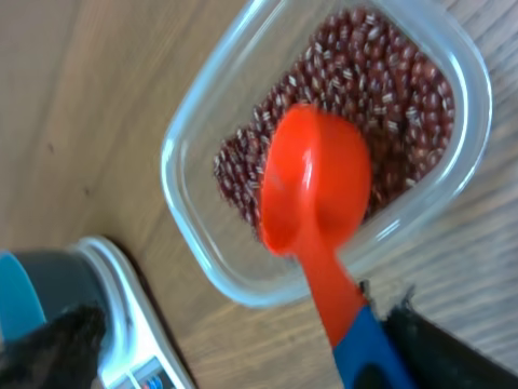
Gripper needs to face the white scale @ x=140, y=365. What's the shift across and up/down? Round it. Answer: Left 0.11 m, down 0.24 m.
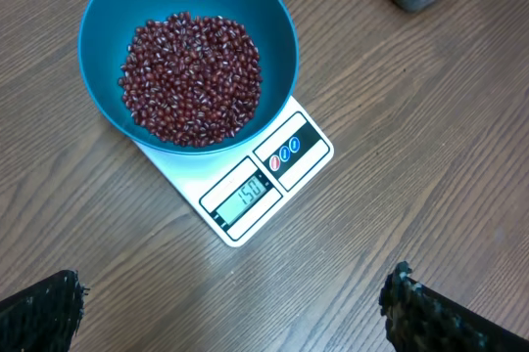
Gripper needs to face the blue bowl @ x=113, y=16. What's the shift across and up/down? Round it. Answer: Left 0.10 m, up 0.08 m.
